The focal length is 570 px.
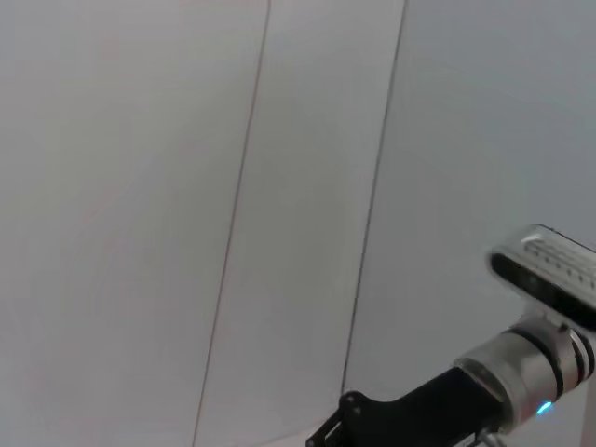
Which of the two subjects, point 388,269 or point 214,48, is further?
point 388,269

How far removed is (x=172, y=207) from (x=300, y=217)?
263 mm

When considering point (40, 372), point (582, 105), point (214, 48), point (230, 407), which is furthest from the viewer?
point (582, 105)

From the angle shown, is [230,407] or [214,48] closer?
[214,48]

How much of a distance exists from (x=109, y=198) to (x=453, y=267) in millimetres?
622

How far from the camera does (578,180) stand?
89.3 centimetres

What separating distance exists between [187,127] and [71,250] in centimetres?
18.4

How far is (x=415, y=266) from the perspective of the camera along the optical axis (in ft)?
3.241

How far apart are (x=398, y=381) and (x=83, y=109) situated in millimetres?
711

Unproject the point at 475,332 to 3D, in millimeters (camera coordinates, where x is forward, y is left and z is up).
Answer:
(937, -301, -175)

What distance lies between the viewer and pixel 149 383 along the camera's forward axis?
2.018 feet

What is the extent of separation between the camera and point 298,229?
2.731ft

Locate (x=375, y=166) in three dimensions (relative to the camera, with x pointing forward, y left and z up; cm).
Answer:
(102.5, -15.1, 10.9)

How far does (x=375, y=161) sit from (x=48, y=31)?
2.175ft

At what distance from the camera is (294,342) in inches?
34.06

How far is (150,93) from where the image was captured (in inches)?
21.99

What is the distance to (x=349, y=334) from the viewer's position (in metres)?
1.027

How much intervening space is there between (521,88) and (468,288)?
13.39 inches

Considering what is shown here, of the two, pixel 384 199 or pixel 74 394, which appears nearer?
pixel 74 394

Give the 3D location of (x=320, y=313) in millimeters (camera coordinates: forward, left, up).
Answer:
(923, -47, -142)

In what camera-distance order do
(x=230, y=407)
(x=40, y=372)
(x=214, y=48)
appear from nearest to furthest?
1. (x=40, y=372)
2. (x=214, y=48)
3. (x=230, y=407)

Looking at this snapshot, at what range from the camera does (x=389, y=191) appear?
1018mm

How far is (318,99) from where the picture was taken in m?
0.828
